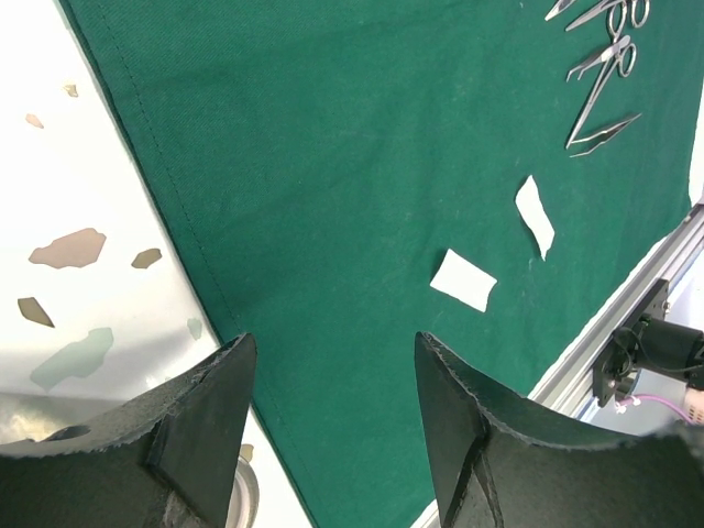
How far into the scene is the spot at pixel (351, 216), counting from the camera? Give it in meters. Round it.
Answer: 0.20m.
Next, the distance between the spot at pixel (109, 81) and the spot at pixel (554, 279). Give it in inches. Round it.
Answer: 13in.
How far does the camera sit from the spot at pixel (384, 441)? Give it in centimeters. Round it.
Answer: 26cm.
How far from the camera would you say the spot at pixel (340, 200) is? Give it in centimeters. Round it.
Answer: 20cm.
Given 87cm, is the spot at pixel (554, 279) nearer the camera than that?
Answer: Yes.
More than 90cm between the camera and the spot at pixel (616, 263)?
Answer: No.
